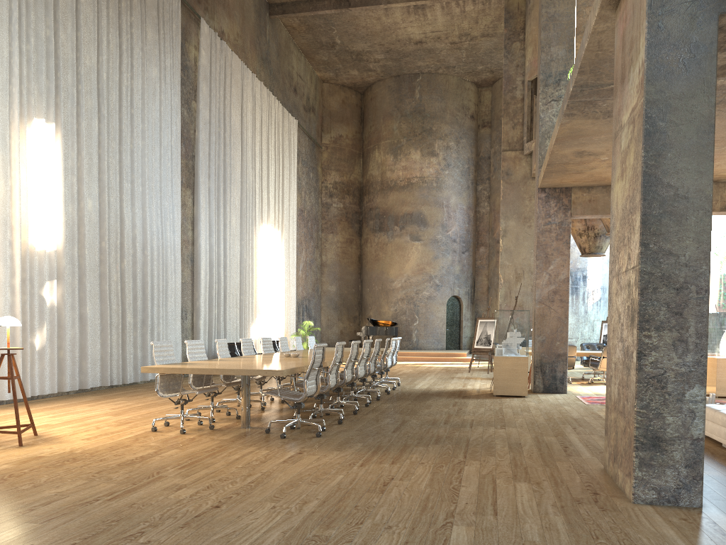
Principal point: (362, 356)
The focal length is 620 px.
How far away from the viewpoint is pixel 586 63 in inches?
245

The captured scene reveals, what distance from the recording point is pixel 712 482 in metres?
4.93

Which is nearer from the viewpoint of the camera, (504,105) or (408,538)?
(408,538)

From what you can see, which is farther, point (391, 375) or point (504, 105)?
point (504, 105)

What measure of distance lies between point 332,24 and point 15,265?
16.1 meters

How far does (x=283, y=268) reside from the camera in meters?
21.2

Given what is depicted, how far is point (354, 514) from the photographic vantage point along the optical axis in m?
3.98

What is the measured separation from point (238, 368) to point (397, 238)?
20103mm

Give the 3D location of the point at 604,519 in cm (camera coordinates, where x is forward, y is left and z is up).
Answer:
(394, -153, -102)

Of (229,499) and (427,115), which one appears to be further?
(427,115)

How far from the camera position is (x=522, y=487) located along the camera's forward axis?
470cm

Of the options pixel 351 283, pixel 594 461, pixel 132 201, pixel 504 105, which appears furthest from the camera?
pixel 351 283

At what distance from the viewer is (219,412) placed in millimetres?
8715

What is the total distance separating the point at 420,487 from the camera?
4.67 m

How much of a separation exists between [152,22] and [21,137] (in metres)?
5.11

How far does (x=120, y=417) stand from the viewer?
26.8 feet

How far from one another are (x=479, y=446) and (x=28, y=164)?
8098 mm

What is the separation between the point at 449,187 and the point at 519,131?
7243mm

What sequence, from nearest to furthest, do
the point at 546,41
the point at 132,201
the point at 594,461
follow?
the point at 594,461, the point at 546,41, the point at 132,201

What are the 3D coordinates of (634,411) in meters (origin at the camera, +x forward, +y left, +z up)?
(4.28, -1.87, -0.38)

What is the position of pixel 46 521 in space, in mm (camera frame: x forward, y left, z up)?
(3794, 1927, -1000)

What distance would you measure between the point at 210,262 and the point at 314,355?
392 inches

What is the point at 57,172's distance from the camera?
1025 cm
